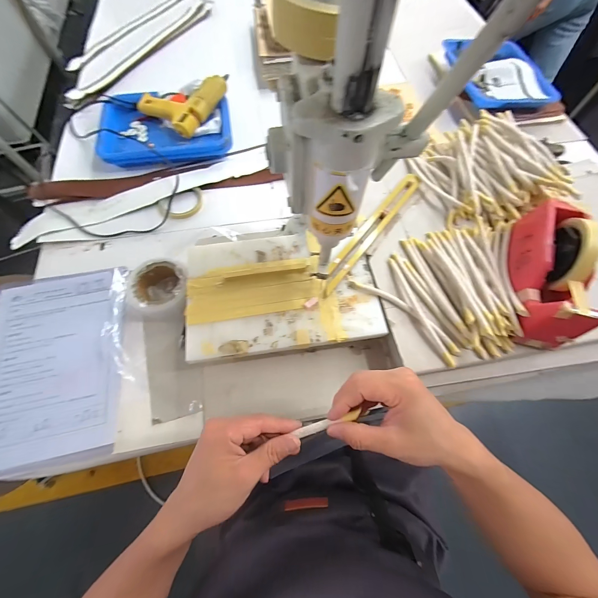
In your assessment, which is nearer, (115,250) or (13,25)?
(115,250)

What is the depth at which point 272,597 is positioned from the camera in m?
0.267

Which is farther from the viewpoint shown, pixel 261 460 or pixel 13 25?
pixel 13 25

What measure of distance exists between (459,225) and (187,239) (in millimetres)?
507

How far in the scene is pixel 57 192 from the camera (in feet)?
1.883

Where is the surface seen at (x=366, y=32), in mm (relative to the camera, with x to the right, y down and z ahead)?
(39, -157, 166)

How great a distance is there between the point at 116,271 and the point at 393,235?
19.65 inches

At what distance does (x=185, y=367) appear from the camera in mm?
455

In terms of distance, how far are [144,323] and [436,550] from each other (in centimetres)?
64.9

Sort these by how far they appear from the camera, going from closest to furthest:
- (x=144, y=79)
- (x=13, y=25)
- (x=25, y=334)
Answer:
(x=25, y=334) < (x=144, y=79) < (x=13, y=25)

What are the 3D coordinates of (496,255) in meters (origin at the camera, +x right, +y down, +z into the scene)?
(0.325, -0.072, 0.465)

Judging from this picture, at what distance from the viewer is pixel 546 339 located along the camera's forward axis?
0.392 metres

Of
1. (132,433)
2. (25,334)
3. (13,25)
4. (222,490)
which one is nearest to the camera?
(222,490)

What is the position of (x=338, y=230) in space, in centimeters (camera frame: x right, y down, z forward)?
(4.3, -7.5, 31.0)

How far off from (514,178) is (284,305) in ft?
1.450

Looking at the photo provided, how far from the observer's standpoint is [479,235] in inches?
18.43

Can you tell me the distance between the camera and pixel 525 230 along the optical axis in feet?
1.457

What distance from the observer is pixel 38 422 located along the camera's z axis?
0.411 m

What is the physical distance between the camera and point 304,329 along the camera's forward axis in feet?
1.393

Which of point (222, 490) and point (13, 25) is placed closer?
point (222, 490)

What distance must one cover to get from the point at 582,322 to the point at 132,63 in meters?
1.125

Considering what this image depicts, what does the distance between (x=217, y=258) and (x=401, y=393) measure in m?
0.351

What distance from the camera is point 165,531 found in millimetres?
253
